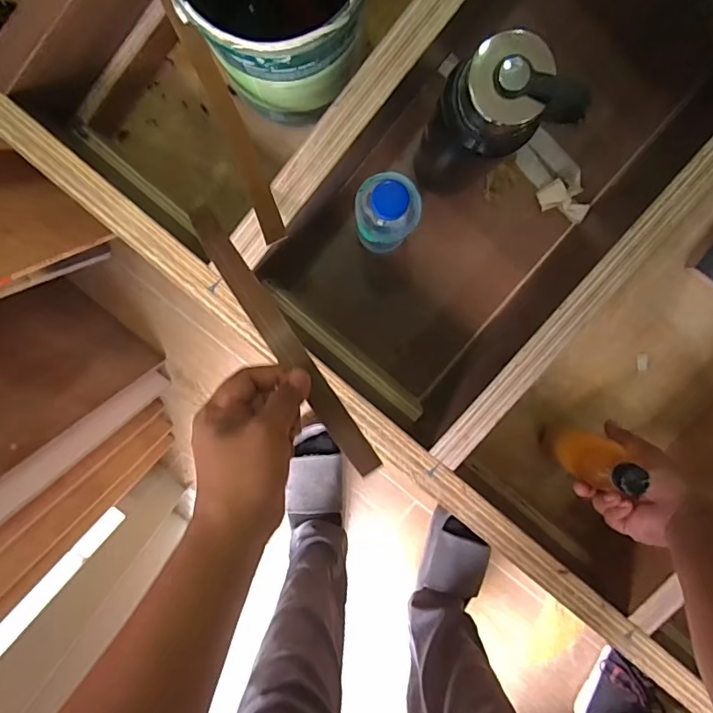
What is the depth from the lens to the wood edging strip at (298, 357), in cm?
38.9
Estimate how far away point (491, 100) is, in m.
0.43
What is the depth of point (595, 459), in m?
0.52
